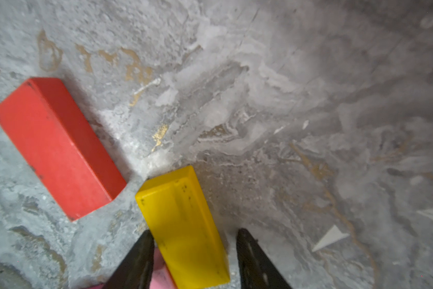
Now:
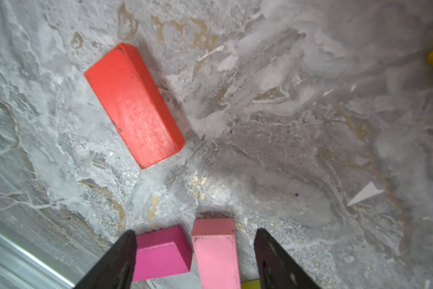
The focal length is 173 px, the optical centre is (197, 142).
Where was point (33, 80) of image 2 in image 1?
out of view
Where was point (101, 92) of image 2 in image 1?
[14, 133]
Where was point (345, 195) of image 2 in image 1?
[309, 240]
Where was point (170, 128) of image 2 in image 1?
[100, 173]
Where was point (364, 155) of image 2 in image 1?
[325, 197]
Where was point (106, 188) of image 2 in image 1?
[42, 236]
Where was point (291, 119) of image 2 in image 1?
[242, 158]
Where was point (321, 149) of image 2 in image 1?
[278, 191]
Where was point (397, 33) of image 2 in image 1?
[345, 68]
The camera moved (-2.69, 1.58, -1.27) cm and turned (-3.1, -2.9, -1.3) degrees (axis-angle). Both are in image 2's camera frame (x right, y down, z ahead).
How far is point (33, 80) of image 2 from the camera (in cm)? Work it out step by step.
Match in image 1: out of view, so can't triangulate
Depth by eye ~ 11.5 cm
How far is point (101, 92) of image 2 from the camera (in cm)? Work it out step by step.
Match in image 1: (14, 133)
Lens distortion: small
Corrected for the turn = (14, 133) rotated by (3.1, 2.9, 1.3) degrees = (31, 120)
Parallax in x = 31 - 101 = -70 px
Pixels from centre = 31 - 197 = -166 px
Depth = (focal length * move right - pixels from centre * move ahead) / parallax = (173 * (-2.69) - (-166) * (-1.27)) / (-70) = (-465.37 - 210.82) / (-70) = -676.19 / (-70) = 9.7 cm
